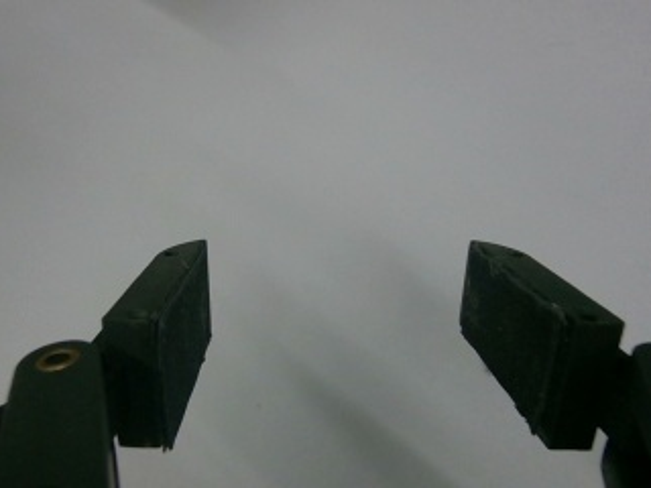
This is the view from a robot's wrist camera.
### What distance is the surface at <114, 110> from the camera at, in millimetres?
about 211 millimetres

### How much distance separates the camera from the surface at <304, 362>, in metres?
about 0.155 metres

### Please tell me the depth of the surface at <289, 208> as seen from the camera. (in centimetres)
about 18.6 centimetres

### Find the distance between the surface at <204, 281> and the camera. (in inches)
about 3.8 inches

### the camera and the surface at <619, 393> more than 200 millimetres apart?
no

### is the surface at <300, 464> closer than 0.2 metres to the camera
yes

